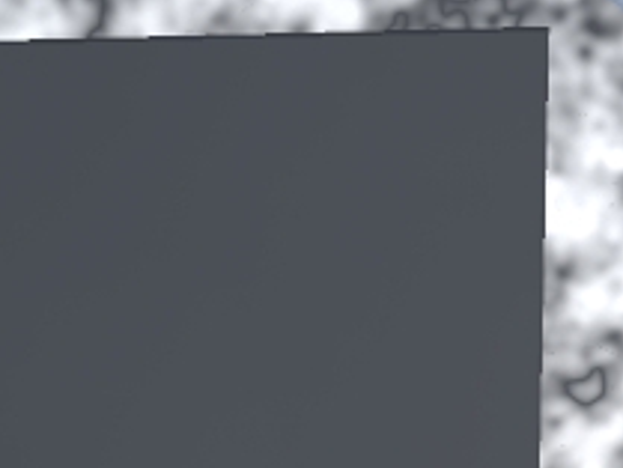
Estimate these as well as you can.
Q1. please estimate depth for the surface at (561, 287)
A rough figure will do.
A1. 25 centimeters.

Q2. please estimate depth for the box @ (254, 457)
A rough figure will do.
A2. 19 centimeters.

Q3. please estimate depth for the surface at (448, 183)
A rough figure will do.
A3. 18 centimeters.

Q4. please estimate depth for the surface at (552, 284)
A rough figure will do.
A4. 25 centimeters.

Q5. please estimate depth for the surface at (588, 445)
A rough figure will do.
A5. 25 centimeters.

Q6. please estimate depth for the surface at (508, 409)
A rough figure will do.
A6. 19 centimeters.

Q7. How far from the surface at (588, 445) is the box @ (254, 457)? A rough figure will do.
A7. 10 centimeters.

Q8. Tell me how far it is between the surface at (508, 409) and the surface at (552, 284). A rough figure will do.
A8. 7 centimeters.

